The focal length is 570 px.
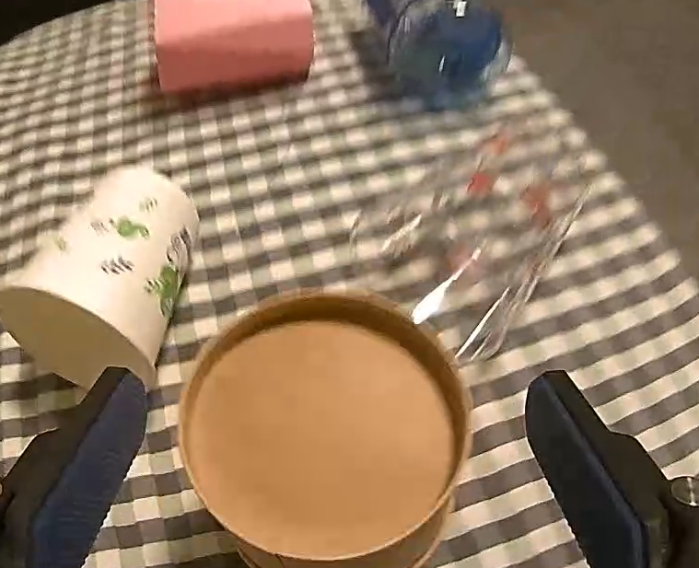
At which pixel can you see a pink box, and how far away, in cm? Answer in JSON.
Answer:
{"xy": [232, 40], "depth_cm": 30.2}

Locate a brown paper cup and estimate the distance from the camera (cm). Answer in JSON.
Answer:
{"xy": [324, 447], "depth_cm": 13.9}

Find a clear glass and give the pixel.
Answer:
[471,240]

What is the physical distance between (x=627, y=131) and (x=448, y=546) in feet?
3.540

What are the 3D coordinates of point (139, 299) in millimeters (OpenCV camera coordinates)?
(-76, 7, 198)

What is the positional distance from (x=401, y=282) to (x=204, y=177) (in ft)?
0.404

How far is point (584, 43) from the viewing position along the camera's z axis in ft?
3.986

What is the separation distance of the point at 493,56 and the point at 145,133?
21.5 centimetres

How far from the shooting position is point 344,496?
131mm

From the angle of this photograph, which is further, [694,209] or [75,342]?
[694,209]

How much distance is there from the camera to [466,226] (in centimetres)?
27.3

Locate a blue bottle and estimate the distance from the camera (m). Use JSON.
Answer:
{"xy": [435, 30], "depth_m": 0.286}

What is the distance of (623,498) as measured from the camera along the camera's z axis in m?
0.074

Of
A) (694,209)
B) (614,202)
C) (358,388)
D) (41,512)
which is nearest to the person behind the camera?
(41,512)

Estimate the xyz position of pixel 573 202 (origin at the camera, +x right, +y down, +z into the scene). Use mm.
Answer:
(117, -40, 277)

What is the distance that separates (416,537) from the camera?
134mm

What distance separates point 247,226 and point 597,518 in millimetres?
227

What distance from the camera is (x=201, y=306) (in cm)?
25.3

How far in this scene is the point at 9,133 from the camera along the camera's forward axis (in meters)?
0.323

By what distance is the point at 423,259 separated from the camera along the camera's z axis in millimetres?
263

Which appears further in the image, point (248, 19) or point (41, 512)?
point (248, 19)

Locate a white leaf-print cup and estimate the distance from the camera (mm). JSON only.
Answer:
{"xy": [103, 277], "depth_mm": 189}
